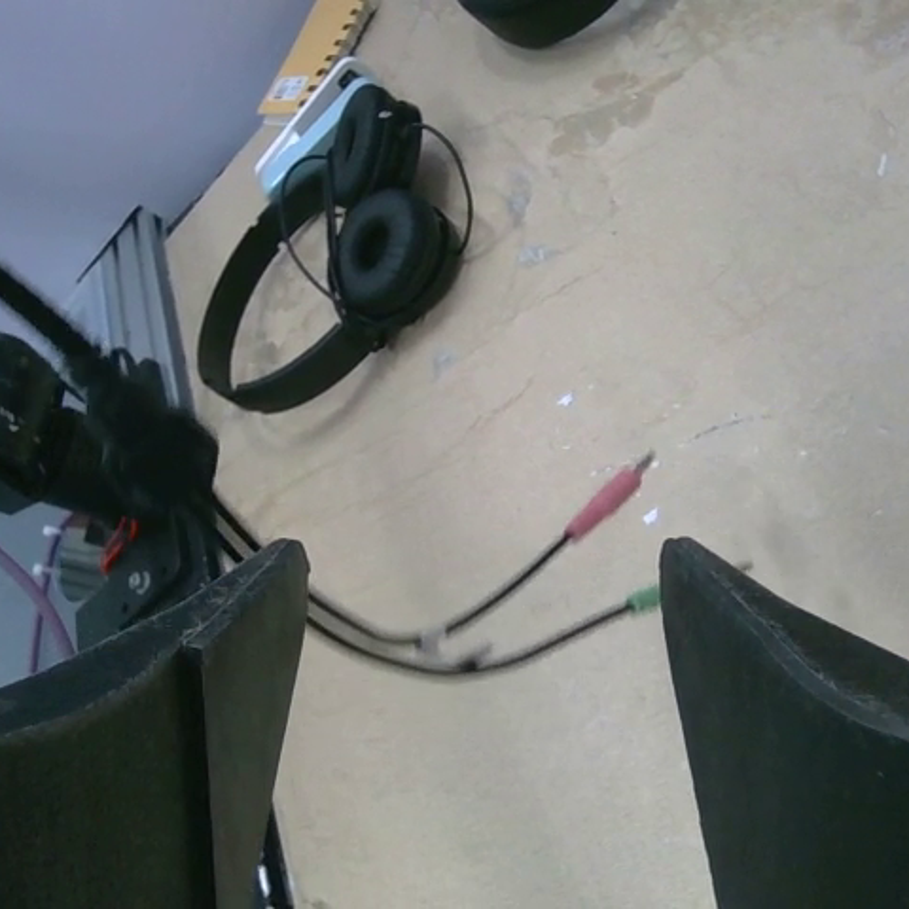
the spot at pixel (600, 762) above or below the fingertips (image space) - below
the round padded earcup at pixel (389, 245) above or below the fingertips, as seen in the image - above
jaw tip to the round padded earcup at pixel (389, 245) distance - 30.0 centimetres
